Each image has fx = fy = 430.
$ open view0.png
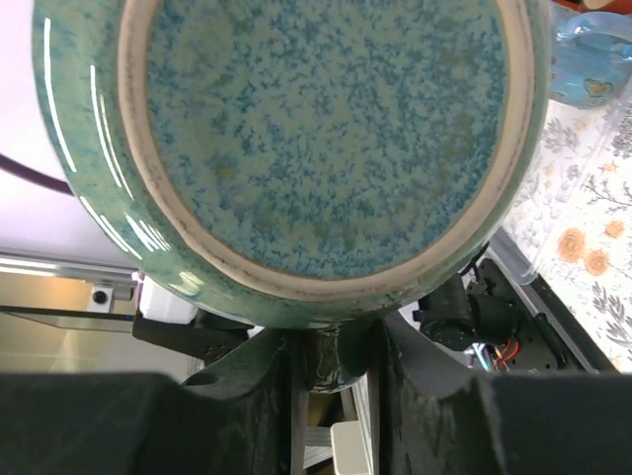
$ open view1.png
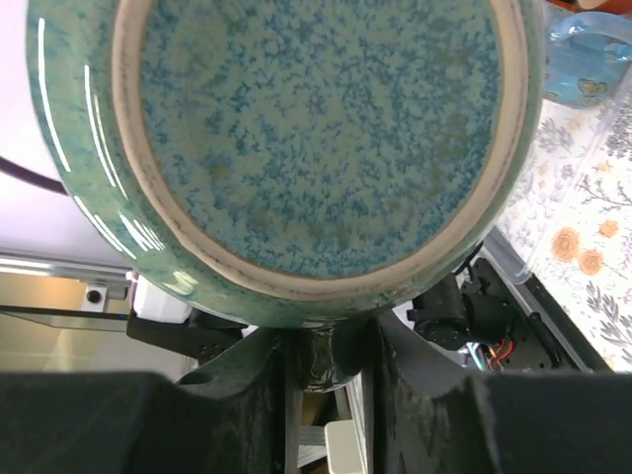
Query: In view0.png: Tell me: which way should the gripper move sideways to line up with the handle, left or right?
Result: Right.
